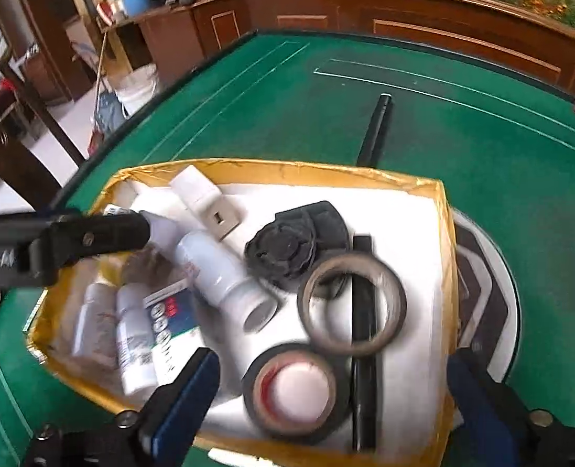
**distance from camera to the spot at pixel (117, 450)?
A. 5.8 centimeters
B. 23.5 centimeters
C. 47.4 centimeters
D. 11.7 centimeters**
A.

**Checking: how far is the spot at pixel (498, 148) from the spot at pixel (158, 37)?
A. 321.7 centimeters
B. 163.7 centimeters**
B.

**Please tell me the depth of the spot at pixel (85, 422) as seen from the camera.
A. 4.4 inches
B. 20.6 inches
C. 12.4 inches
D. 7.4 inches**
D.

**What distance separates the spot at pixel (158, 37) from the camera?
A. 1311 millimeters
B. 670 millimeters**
A.

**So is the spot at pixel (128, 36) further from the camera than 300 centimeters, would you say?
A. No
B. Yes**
A.

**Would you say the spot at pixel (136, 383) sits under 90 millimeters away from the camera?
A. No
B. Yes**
A.

